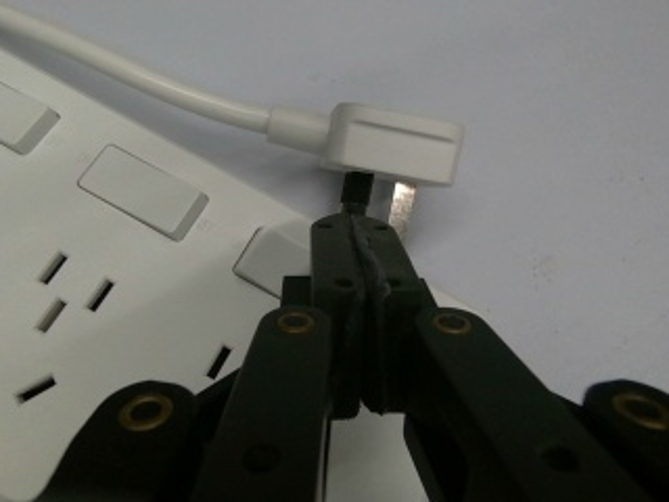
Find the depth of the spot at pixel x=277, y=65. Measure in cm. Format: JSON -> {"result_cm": 15.8}
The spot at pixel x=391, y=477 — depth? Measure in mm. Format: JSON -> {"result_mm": 101}
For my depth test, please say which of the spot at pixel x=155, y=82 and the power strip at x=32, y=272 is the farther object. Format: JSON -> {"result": "spot at pixel x=155, y=82"}
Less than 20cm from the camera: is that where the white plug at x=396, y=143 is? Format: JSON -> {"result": true}
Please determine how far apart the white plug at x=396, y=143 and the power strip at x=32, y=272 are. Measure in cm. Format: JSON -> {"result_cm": 9.3}
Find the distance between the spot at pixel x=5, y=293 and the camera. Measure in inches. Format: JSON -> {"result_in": 3.9}
